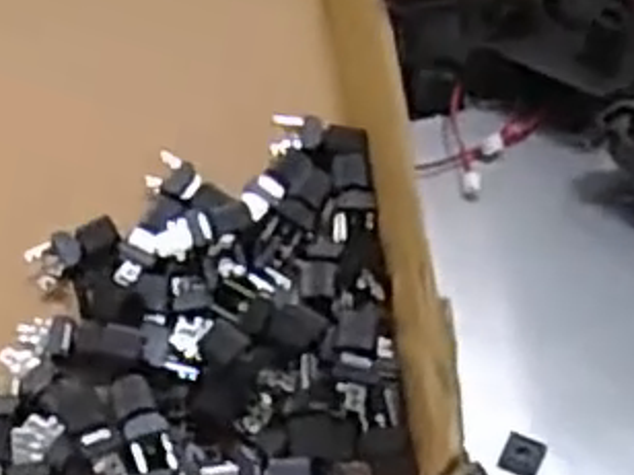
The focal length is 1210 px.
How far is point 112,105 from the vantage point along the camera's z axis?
1.907 feet

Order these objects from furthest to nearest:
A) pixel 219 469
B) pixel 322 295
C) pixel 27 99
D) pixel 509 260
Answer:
pixel 27 99
pixel 509 260
pixel 322 295
pixel 219 469

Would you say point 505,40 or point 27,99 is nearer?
point 505,40

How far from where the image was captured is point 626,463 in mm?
405

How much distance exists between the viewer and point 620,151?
19.30 inches

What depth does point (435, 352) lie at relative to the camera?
368 mm

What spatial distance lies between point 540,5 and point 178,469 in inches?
10.69

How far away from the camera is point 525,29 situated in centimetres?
52.4

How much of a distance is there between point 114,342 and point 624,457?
0.564 feet

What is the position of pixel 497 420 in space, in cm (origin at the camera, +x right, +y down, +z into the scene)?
(6.1, 6.3, 41.7)

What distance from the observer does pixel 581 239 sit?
0.471 metres

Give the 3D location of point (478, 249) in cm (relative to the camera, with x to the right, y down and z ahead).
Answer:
(6.1, 0.5, 46.9)

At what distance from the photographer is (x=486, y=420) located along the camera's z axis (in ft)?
1.369

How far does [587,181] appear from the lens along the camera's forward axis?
0.487m

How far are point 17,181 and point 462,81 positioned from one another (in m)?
0.229

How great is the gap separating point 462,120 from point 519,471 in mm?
159

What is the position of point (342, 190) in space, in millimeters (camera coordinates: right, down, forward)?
(9, -16, 427)

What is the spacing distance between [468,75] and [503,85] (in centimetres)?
1.5

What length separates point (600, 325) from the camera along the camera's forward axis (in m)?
0.444

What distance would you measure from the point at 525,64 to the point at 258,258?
0.166m

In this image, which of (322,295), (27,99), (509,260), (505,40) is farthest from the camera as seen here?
(27,99)

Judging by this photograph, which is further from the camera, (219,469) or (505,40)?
(505,40)
